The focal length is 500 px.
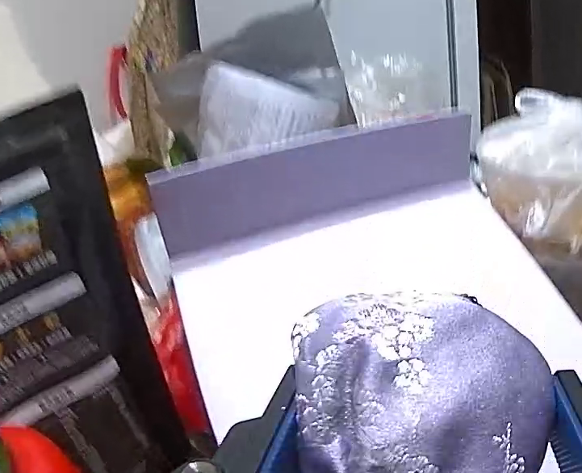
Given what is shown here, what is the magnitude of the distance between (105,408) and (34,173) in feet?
0.42

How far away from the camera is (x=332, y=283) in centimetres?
29.4

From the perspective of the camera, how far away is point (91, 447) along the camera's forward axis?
245 mm

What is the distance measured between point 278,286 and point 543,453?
216mm

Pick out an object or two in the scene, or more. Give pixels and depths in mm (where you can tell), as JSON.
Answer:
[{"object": "purple brocade drawstring pouch", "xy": [420, 412], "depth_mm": 91}, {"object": "white fridge", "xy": [341, 24]}, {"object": "black packet", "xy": [14, 283], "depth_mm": 223}]

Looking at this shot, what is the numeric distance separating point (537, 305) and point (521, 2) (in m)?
3.63

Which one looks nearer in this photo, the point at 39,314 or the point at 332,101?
the point at 39,314

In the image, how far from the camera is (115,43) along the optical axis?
70.1 centimetres

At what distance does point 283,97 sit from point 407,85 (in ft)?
0.78

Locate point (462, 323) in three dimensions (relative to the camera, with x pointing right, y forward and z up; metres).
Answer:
(0.037, 0.104, -0.019)

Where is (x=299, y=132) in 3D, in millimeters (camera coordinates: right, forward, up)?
(5, 408, 86)

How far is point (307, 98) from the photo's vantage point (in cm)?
41.5

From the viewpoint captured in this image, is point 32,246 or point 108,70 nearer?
point 32,246

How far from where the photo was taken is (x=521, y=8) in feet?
10.15

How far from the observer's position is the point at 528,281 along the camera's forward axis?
285 mm

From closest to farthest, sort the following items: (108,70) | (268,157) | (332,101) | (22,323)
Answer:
(22,323)
(268,157)
(332,101)
(108,70)

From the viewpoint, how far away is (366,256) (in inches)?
12.09

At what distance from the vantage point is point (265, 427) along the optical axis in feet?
0.32
